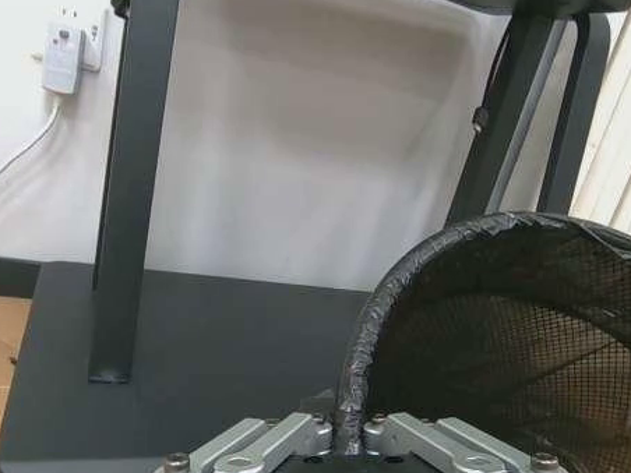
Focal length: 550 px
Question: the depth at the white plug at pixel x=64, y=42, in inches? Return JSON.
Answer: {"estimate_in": 27.0}

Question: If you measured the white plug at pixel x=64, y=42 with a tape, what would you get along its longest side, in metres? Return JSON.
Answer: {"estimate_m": 0.084}

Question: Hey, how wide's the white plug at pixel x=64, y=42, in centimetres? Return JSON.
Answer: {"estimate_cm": 4.8}

